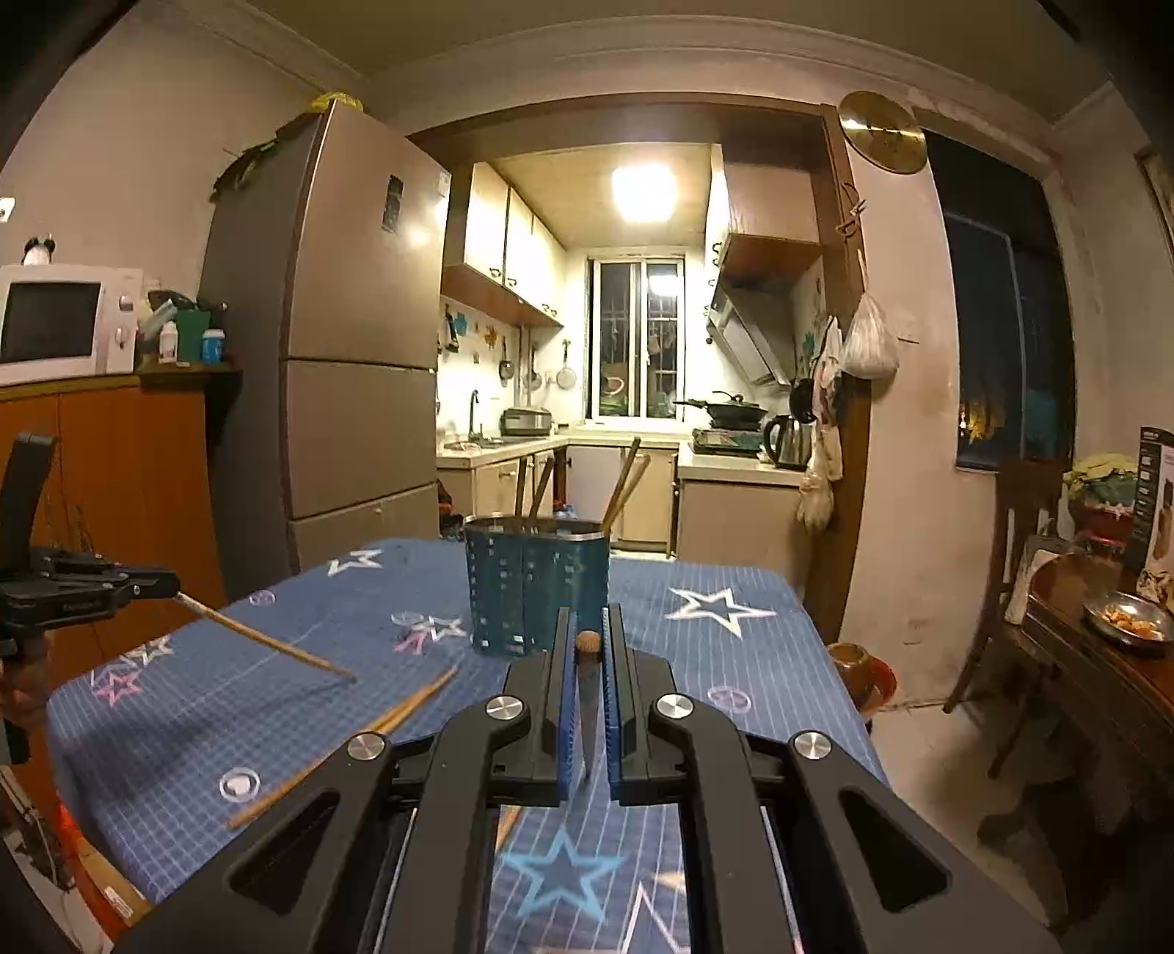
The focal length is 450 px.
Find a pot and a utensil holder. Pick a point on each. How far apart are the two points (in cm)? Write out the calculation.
Pot: at (731, 415), depth ≈ 210.8 cm
Utensil holder: at (536, 568), depth ≈ 42.7 cm
Gap in the image plane ≈ 90.1 cm
Depth gap = 210.8 - 42.7 = 168.1 cm
Straight-line distance = √(gap in the image plane² + depth gap²) = √(90.1² + 168.1²) = 190.7 cm
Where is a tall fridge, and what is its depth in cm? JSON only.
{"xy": [323, 253], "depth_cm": 78.8}
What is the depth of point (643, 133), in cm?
128.1
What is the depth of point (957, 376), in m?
1.043
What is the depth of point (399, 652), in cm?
44.5
